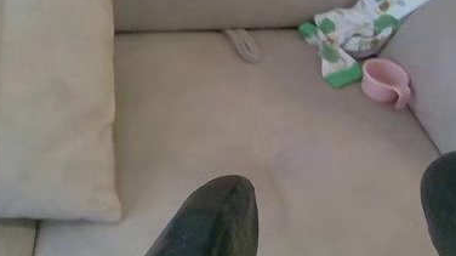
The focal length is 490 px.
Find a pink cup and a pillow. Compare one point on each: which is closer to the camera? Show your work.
Pink cup: pixel (386, 81), depth ≈ 81.5 cm
Pillow: pixel (11, 107), depth ≈ 51.3 cm
Comparison: 51.3 < 81.5
Answer: pillow
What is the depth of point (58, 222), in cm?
56.0
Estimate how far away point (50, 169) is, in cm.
52.1
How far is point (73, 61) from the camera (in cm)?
57.5
